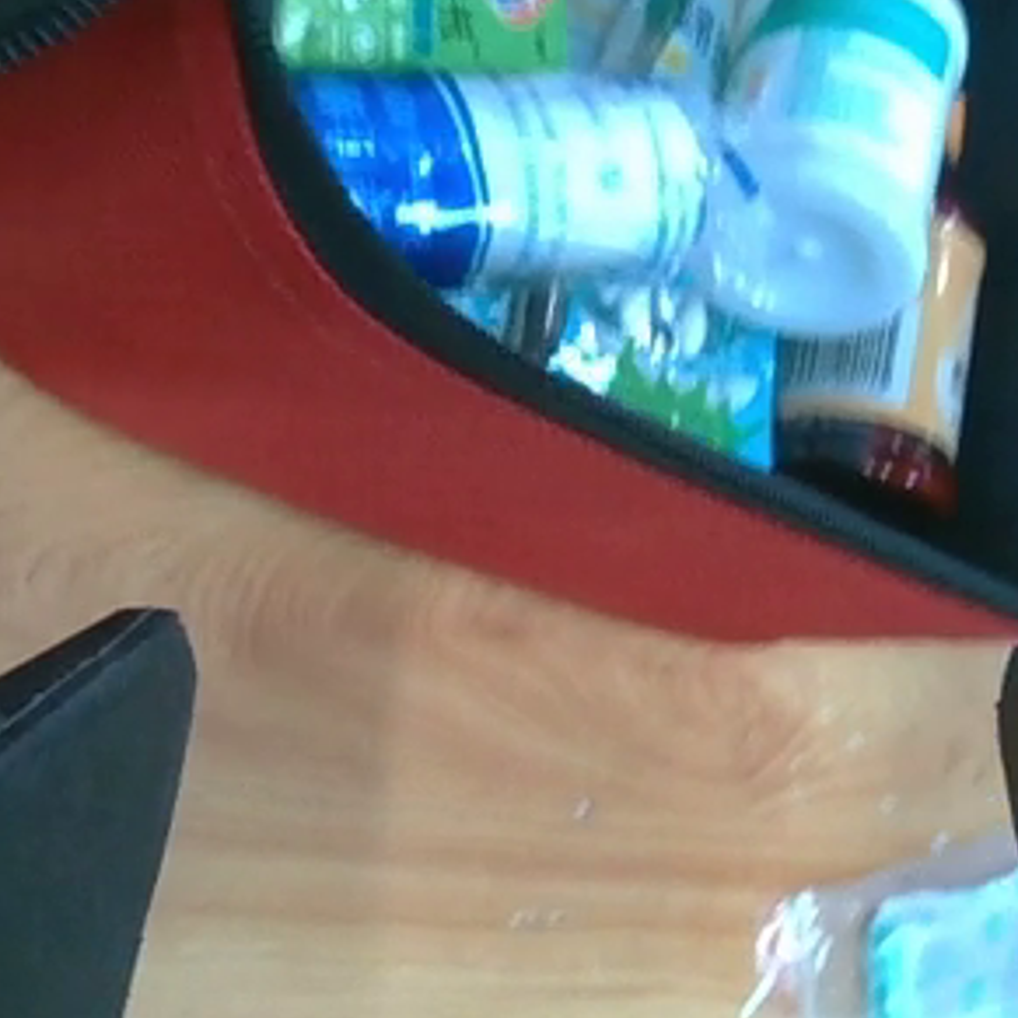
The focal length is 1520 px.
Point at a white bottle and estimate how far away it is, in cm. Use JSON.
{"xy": [848, 36], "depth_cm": 28.0}
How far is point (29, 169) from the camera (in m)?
0.189
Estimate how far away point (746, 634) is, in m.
0.310
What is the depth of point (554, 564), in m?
0.263
